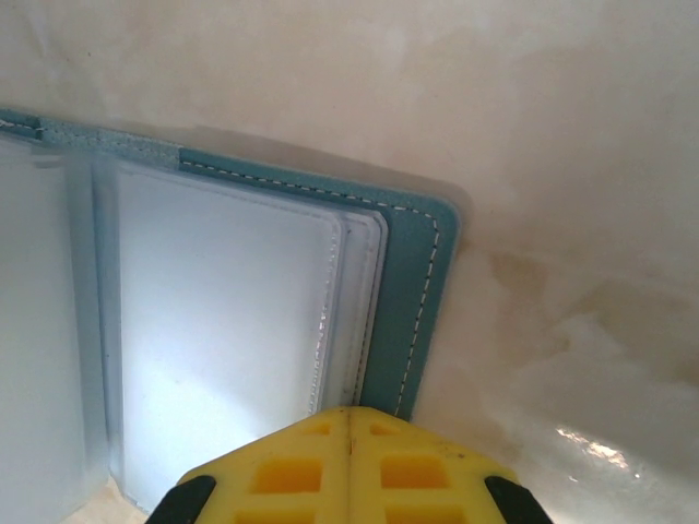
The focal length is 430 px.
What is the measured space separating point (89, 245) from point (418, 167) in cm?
8.3

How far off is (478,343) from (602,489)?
1.45 inches

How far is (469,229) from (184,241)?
0.194ft

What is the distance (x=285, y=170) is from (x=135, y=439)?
88 millimetres

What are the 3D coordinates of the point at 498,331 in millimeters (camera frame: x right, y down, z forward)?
(28, 12, 80)

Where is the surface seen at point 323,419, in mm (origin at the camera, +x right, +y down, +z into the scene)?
(-5, 30, 83)

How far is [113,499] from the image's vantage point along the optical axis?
0.142 meters

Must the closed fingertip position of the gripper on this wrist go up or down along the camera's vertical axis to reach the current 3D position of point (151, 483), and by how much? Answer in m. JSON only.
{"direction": "down", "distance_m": 0.027}

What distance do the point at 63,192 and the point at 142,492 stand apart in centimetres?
8.8

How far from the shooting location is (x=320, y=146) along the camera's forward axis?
8.3 centimetres

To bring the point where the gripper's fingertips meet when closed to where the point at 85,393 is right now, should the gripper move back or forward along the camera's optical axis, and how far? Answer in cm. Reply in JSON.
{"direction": "forward", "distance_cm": 2.4}

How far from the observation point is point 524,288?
0.251ft

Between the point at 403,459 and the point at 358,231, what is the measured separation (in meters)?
0.040

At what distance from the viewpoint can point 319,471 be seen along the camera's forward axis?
0.069 meters

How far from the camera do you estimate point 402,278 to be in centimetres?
8.1

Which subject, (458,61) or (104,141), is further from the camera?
(104,141)

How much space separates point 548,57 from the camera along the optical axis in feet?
0.216

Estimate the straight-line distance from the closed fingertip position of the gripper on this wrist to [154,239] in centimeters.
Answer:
6.0

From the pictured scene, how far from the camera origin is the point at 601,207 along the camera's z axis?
69 millimetres

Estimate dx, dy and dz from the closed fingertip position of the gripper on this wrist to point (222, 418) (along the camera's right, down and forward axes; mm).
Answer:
(-31, 1, 9)

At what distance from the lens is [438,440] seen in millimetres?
74

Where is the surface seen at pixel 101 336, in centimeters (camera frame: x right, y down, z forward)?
(-6.6, 1.9, 11.4)

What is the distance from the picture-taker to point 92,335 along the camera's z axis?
0.371 ft

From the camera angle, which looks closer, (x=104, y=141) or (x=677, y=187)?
(x=677, y=187)
